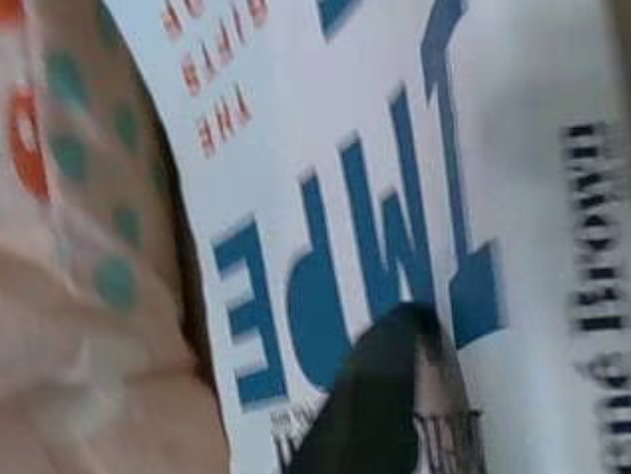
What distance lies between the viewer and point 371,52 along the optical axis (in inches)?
4.76

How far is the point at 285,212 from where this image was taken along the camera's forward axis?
16.2 centimetres

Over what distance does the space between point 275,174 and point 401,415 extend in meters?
0.09

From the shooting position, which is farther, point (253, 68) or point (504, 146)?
point (253, 68)

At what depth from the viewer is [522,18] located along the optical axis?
69 millimetres

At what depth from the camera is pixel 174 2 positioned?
0.18 m

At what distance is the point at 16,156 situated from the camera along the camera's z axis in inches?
8.63

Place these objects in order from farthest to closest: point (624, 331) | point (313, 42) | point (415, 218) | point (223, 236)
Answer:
point (223, 236) → point (313, 42) → point (415, 218) → point (624, 331)

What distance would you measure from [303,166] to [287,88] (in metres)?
0.01

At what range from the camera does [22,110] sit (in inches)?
8.57

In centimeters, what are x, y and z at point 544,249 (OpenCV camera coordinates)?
(1.9, 0.1, 6.7)

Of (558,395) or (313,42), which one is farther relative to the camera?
(313,42)

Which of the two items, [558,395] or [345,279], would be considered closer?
[558,395]

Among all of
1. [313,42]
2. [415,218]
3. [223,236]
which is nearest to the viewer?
[415,218]

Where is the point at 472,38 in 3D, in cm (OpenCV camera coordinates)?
(1.4, -1.8, 7.3)

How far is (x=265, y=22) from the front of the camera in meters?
0.15

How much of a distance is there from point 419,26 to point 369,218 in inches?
1.43

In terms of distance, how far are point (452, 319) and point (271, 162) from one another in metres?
0.08

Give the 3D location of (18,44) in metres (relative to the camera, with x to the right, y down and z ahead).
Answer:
(-0.074, -0.049, 0.216)

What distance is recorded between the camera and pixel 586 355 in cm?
6.5

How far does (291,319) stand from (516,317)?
3.93 inches

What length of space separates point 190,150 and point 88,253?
0.06m

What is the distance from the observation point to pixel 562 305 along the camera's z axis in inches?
2.60
